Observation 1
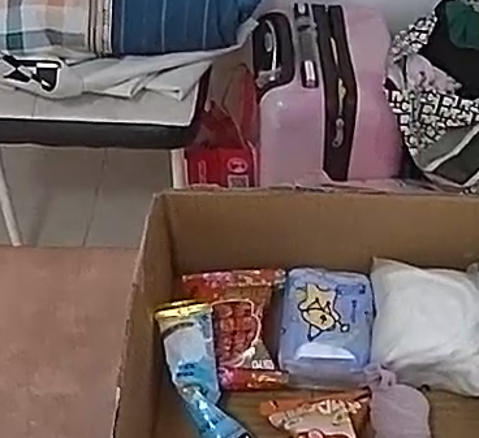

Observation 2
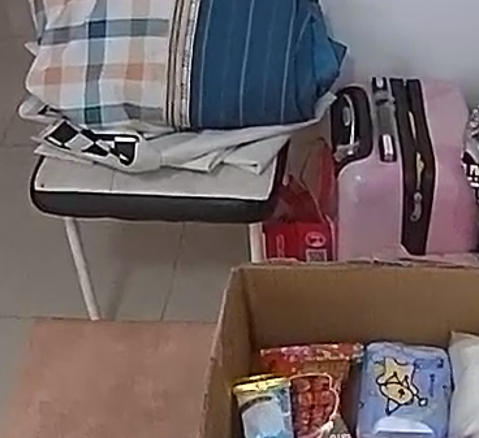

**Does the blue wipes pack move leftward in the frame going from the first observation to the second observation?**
No.

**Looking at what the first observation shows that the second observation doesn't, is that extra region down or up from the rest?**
Down.

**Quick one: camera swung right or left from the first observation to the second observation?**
Left.

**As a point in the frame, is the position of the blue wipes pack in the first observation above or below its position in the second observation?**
Above.

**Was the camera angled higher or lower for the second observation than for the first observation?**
Higher.

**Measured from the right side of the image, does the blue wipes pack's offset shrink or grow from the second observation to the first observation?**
Grow.

